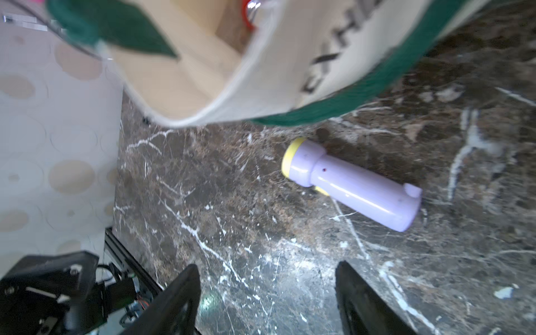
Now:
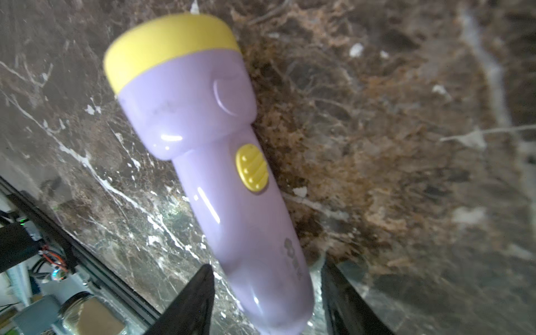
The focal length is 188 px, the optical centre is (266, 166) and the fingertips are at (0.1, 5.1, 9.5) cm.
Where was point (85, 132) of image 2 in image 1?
[200, 217]
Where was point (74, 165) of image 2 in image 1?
[186, 234]
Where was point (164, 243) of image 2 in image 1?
[229, 279]
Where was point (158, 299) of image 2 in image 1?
[215, 332]
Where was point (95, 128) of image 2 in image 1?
[207, 215]
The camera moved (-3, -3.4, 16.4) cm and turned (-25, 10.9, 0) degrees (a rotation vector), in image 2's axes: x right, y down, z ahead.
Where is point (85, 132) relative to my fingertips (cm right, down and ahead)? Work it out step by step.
Match in image 1: (200, 217)
Lens distortion: small
With the camera's turn undone = (200, 217) rotated by (25, -10.9, 0) degrees = (158, 134)
Parallax in x = 158 - 85 = 73 px
Pixels from centre = 158 - 266 = -108 px
Depth = (focal length · move right - pixels from centre · move ahead) / parallax = (188 · (-3) - (-108) · 16.4) / 73 = (-564 - (-1771.2)) / 73 = 1207.2 / 73 = 16.5 cm
Right of the camera ≈ -16.0 cm
Down from the camera ≈ -2.8 cm
Offset = (right, down, depth) - fingertips = (-16.0, -2.8, 16.5) - (0.1, 5.1, 9.5) = (-16.1, -7.9, 7.0) cm
Would closing now pinch that exact spot? no
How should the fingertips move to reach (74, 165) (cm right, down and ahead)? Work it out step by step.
Match in image 1: (186, 234)
Lens distortion: small
With the camera's turn undone = (186, 234) rotated by (25, -10.9, 0) degrees = (146, 151)
Parallax in x = 146 - 74 = 72 px
Pixels from centre = 146 - 266 = -120 px
Depth = (focal length · move right - pixels from centre · move ahead) / parallax = (188 · (-3) - (-120) · 16.4) / 72 = (-564 - (-1968)) / 72 = 1404 / 72 = 19.5 cm
Right of the camera = (x - centre x) · depth / focal length = (74 - 266) · 19.5 / 188 = -19.9 cm
Down from the camera = (y - centre y) · depth / focal length = (165 - 166) · 19.5 / 188 = -0.1 cm
Offset = (right, down, depth) - fingertips = (-19.9, -0.1, 19.5) - (0.1, 5.1, 9.5) = (-20.0, -5.2, 10.0) cm
Would closing now pinch that exact spot? no
